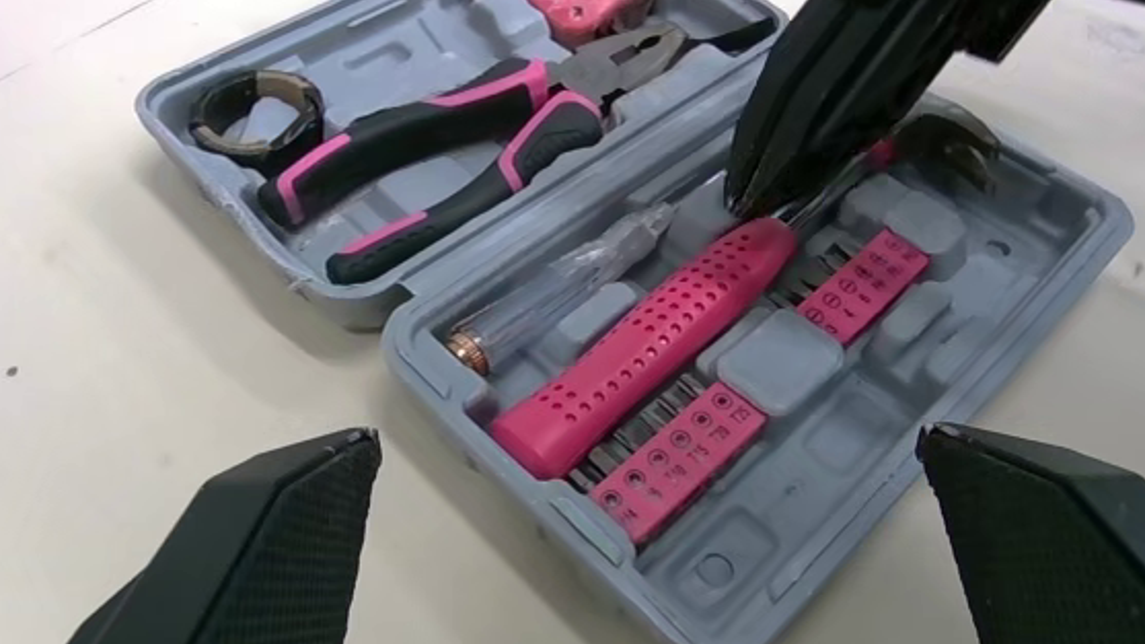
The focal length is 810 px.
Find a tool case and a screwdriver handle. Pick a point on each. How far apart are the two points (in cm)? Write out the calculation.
Tool case: at (726, 577), depth ≈ 18.1 cm
Screwdriver handle: at (553, 428), depth ≈ 18.7 cm
Difference across the image ≈ 5.1 cm
Depth difference = 18.7 - 18.1 = 0.6 cm
Straight-line distance = √(difference across the image² + depth difference²) = √(5.1² + 0.6²) = 5.1 cm
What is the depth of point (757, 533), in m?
0.19
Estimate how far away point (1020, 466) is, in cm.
8.0
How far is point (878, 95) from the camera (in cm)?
18.1
